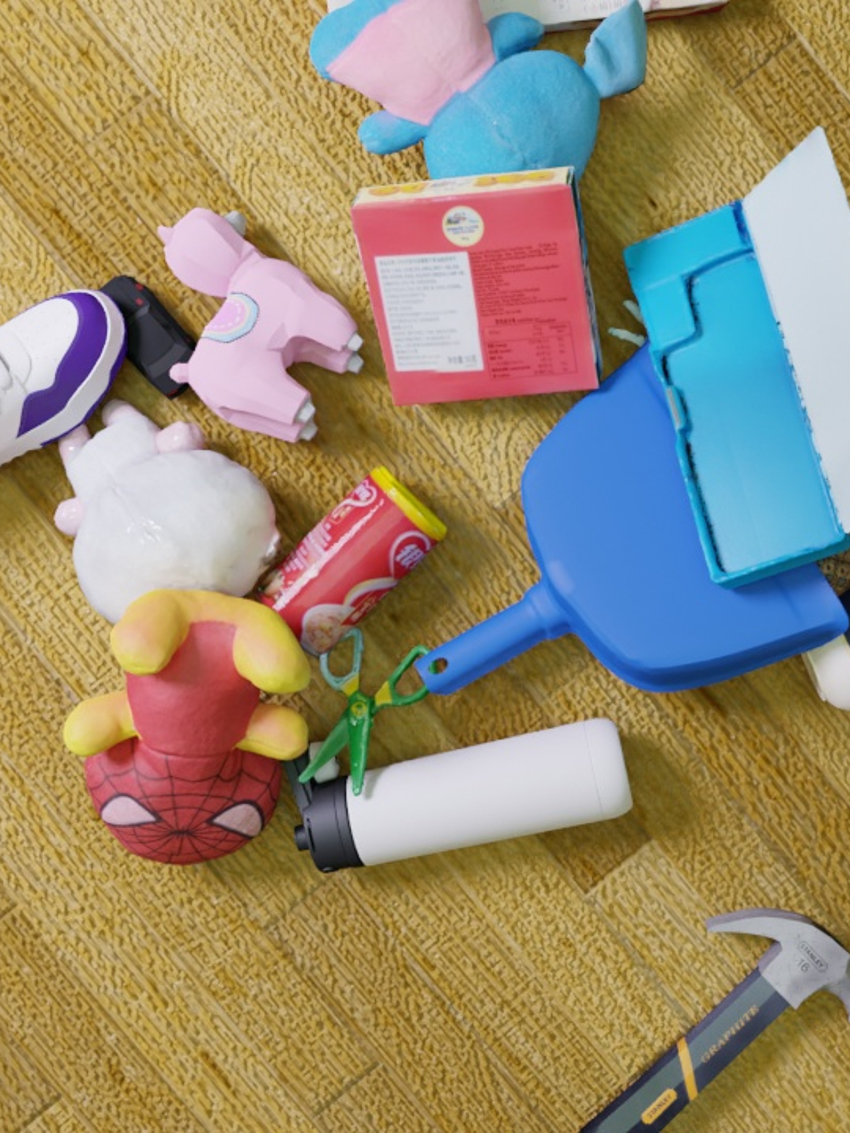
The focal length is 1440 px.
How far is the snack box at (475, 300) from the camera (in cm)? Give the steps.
Edge pixels: (368, 294), (586, 268)
Actual span across the view ~ 14.5 cm
Span in the image = sqrt((586 - 368)**2 + (294 - 268)**2) = 220 px
Distance = focal length * actual span / span in the image = 1440 * 14.5 / 220 = 94.9 cm
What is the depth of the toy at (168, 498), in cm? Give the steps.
Edge pixels: (54, 514), (275, 514)
Actual span across the view ~ 14.8 cm
Span in the image = 275 - 54 = 221 px
Distance = focal length * actual span / span in the image = 1440 * 14.8 / 221 = 96.4 cm
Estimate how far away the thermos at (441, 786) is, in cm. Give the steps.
Edge pixels: (295, 830), (625, 766)
Actual span across the view ~ 23.1 cm
Span in the image = sqrt((625 - 295)**2 + (830 - 766)**2) = 336 px
Distance = focal length * actual span / span in the image = 1440 * 23.1 / 336 = 99.0 cm
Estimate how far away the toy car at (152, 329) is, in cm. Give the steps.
Edge pixels: (101, 287), (187, 387)
Actual span across the view ~ 9.0 cm
Span in the image = sqrt((187 - 101)**2 + (387 - 287)**2) = 132 px
Distance = focal length * actual span / span in the image = 1440 * 9.0 / 132 = 98.2 cm
